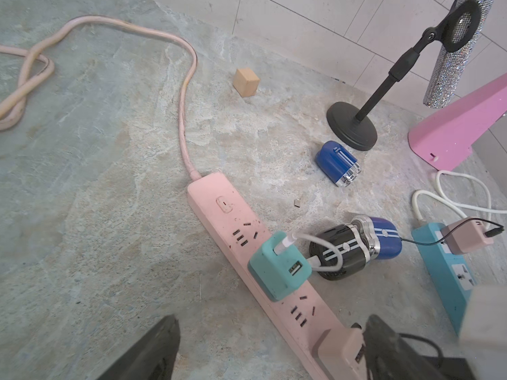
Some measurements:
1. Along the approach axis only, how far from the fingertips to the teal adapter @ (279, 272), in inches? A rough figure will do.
3 in
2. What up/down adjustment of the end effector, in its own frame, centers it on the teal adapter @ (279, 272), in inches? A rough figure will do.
2 in down
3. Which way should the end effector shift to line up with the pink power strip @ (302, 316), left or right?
right
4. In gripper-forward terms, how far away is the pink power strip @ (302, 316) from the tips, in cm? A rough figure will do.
8 cm
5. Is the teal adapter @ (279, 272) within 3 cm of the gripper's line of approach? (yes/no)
no
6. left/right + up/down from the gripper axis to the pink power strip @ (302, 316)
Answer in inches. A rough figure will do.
1 in to the right / 4 in down
